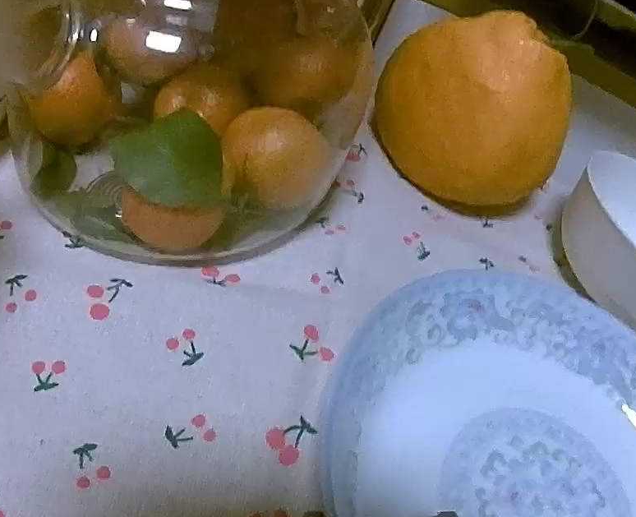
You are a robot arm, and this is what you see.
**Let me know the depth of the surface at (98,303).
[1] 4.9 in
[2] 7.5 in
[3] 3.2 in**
2

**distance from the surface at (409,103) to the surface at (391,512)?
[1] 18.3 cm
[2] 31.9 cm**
1

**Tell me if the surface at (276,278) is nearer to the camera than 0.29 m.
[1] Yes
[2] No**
1

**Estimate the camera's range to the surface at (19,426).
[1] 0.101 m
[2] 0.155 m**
2

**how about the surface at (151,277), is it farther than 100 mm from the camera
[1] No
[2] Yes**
2

